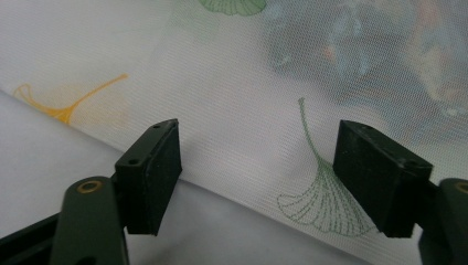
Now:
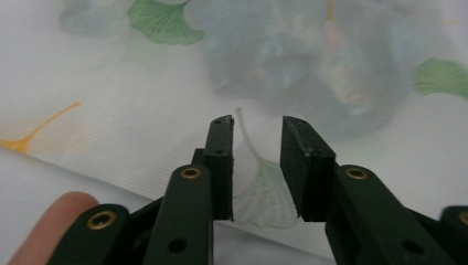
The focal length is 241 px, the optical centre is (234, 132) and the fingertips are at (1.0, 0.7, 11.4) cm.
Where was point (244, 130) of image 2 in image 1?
[305, 124]
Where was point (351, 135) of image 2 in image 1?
[443, 137]
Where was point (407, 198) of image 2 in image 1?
out of view
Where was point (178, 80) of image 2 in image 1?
[231, 53]
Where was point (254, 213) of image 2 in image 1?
[317, 216]
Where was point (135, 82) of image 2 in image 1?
[183, 52]
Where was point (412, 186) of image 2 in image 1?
out of view
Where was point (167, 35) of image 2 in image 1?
[223, 3]
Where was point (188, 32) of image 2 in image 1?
[248, 0]
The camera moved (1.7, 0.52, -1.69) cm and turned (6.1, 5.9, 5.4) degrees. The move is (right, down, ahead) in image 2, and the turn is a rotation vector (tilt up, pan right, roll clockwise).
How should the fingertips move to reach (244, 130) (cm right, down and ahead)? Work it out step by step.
In image 1: (305, 124)
Lens distortion: small
Corrected for the turn = (305, 124) rotated by (-6.1, -5.9, -5.4) degrees = (279, 144)
Parallax in x = 279 − 244 = 35 px
Pixels from centre = 279 − 234 = 45 px
Depth = (focal length × move right − pixels from centre × move ahead) ÷ parallax = (241 × 1.7 − 45 × (-1.69)) ÷ 35 = (409.7 − (-76.05)) ÷ 35 = 485.75 ÷ 35 = 13.9 cm
Right of the camera = (x − centre x) × depth ÷ focal length = (244 − 234) × 13.9 ÷ 241 = 0.6 cm
Down from the camera = (y − centre y) × depth ÷ focal length = (130 − 132) × 13.9 ÷ 241 = -0.1 cm
From the fingertips = (right, down, depth) − fingertips = (0.6, -0.1, 13.9) − (1.0, 0.7, 11.4) = (-0.4, -0.8, 2.5) cm
Is that point where the fingertips would close? no
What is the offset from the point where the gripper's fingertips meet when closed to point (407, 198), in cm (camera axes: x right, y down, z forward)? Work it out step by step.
In image 1: out of view, so can't triangulate
Depth by eye ≈ 12.5 cm
Right of the camera = (x − centre x) × depth ÷ focal length = (407 − 234) × 12.5 ÷ 241 = 9.0 cm
Down from the camera = (y − centre y) × depth ÷ focal length = (198 − 132) × 12.5 ÷ 241 = 3.4 cm
From the fingertips = (right, down, depth) − fingertips = (9.0, 3.4, 12.5) − (1.0, 0.7, 11.4) = (8.0, 2.7, 1.1) cm
Is that point where the fingertips would close? no
